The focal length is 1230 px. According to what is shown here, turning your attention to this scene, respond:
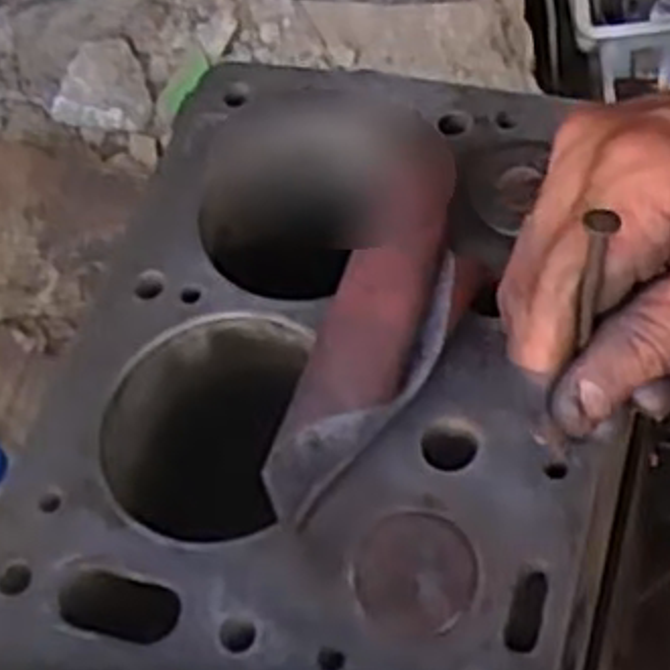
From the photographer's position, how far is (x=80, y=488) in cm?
39.0

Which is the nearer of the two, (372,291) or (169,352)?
(372,291)

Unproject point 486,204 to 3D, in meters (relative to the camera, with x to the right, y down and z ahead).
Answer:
(0.052, -0.045, 0.417)

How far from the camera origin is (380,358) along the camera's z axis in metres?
0.365

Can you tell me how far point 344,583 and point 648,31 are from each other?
4.555 feet

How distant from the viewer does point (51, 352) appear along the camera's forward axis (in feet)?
3.222

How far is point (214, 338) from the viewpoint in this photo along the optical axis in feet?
1.389

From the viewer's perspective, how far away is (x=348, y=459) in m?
0.376

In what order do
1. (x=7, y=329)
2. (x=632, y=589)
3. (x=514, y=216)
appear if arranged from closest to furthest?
(x=514, y=216), (x=632, y=589), (x=7, y=329)

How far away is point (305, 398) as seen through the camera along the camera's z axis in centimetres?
36.4

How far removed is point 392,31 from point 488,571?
86.2cm

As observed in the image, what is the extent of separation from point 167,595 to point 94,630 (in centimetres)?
2.3

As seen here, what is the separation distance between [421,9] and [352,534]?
87.3cm

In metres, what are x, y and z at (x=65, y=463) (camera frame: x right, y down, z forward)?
(-0.084, 0.040, 0.395)

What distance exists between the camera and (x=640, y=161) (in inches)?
11.99

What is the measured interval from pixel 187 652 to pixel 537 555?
0.103 m

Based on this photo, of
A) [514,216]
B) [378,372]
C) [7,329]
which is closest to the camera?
[378,372]

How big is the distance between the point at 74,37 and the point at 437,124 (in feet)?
2.516

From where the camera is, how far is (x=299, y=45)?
1161mm

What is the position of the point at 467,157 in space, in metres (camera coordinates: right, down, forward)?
(0.047, -0.062, 0.427)

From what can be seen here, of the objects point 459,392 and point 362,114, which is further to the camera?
point 362,114

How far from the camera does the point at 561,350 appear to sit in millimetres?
317

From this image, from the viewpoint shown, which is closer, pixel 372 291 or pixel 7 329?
pixel 372 291
